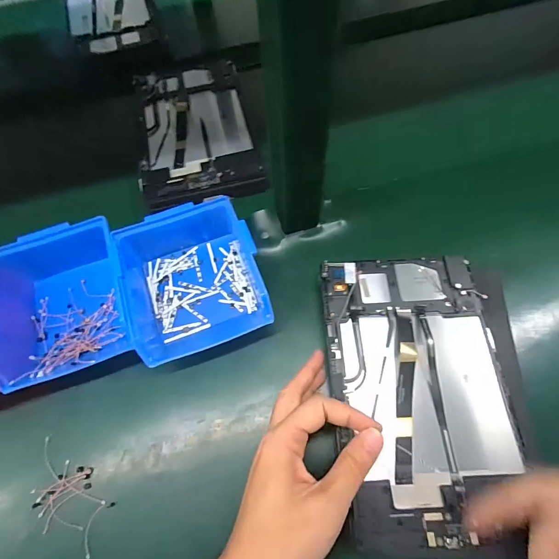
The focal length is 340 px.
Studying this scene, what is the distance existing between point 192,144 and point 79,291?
22.9 cm

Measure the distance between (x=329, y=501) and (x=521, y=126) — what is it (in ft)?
3.072

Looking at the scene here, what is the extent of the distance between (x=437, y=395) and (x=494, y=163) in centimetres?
81.7

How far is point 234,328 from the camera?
35.2 centimetres

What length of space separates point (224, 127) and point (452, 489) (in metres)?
0.458

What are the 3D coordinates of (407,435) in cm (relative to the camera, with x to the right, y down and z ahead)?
(10.6, 12.9, 28.5)

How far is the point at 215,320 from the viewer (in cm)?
35.7

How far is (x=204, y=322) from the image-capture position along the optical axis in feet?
1.170

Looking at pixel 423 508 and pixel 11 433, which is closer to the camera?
pixel 423 508

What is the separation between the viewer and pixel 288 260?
15.27 inches

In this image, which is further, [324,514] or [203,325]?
[203,325]

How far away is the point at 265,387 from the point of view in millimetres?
345

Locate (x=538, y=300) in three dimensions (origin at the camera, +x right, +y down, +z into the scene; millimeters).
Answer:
(608, 50, 804)

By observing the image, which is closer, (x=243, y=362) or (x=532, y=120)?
(x=243, y=362)

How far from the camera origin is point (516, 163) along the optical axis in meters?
0.840

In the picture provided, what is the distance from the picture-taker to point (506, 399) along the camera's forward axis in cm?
29.6

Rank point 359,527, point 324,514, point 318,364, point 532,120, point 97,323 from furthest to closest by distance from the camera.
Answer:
point 532,120 → point 97,323 → point 318,364 → point 359,527 → point 324,514

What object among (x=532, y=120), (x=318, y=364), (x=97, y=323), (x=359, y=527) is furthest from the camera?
(x=532, y=120)

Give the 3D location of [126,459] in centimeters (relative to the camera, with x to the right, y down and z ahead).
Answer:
(-13.9, 16.2, 31.0)

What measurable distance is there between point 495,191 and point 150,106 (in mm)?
845

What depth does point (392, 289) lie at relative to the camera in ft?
1.125

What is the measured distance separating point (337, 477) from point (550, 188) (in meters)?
0.863

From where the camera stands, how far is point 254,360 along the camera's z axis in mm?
347
